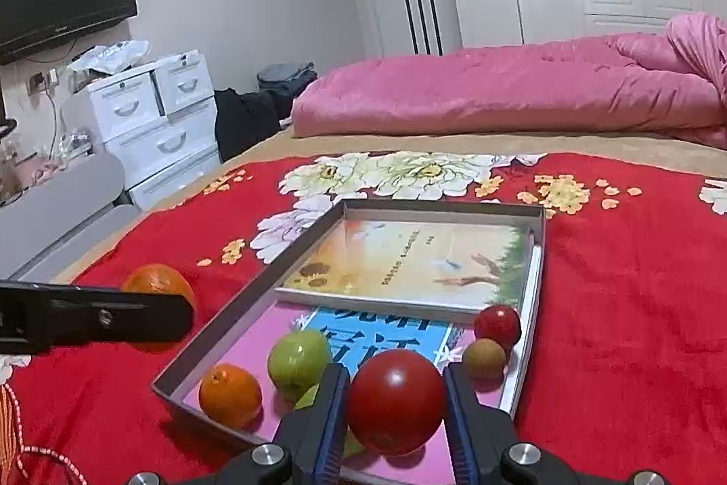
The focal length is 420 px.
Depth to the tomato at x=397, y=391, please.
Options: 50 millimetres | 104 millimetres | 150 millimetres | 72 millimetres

104 millimetres

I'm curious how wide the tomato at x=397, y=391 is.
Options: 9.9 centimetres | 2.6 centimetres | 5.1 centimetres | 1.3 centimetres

2.6 centimetres

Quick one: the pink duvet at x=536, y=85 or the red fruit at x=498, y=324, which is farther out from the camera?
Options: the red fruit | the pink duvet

the pink duvet

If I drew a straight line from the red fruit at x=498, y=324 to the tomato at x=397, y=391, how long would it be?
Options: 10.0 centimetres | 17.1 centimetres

17.1 centimetres

